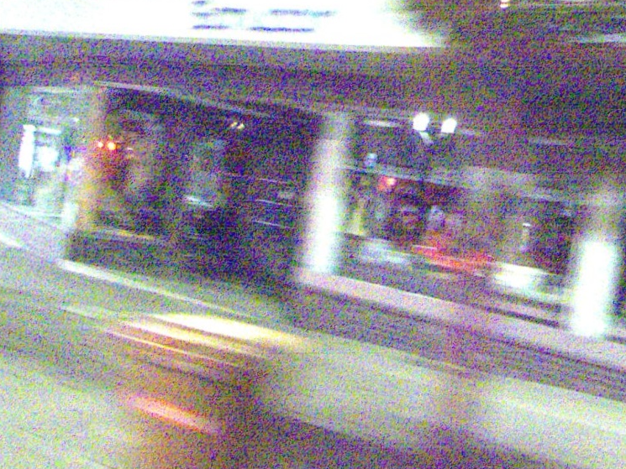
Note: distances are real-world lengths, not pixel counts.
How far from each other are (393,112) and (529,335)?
282 centimetres

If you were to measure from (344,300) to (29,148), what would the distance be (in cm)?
1001

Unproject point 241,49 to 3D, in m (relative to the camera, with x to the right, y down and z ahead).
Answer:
(-0.73, -1.93, 9.29)

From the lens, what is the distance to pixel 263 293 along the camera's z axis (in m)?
12.3

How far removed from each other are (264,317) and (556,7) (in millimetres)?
8649

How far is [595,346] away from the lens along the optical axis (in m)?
7.32

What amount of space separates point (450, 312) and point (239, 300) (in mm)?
3717

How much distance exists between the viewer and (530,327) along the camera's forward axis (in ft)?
25.5

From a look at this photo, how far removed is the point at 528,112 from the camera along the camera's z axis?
222 cm

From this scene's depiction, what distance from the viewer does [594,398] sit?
23.5 ft

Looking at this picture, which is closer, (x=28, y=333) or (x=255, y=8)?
(x=28, y=333)

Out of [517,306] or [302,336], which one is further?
[302,336]

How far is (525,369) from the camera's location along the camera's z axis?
7.75 meters

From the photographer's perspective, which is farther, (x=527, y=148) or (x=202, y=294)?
(x=202, y=294)

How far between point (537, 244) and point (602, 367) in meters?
1.72

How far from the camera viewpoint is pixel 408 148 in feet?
41.1

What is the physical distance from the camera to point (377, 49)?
7686mm

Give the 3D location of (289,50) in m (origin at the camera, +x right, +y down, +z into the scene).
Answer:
(-0.21, -1.83, 8.80)

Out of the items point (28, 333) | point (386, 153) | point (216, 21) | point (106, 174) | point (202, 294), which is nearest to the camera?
point (28, 333)

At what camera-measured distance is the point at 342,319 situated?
938 centimetres

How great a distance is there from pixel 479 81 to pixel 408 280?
22.8ft

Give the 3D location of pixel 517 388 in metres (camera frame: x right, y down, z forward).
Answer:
(1.85, 1.35, 7.34)

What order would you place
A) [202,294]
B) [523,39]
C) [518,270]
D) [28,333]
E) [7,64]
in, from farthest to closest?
[7,64] → [202,294] → [518,270] → [28,333] → [523,39]
